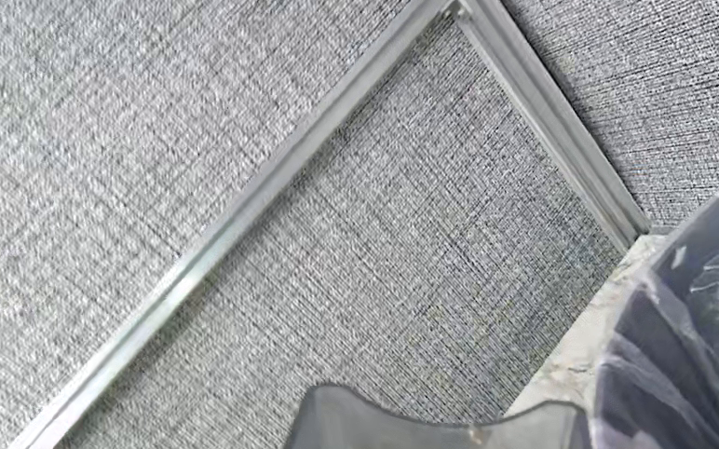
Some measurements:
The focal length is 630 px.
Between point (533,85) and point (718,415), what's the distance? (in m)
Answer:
0.638 m
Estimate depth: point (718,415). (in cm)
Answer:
23.1 cm
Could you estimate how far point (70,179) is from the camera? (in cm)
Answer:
69.3 cm
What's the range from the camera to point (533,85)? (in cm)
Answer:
82.0 cm
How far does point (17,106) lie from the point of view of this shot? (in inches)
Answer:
26.9 in
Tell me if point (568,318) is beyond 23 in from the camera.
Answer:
Yes
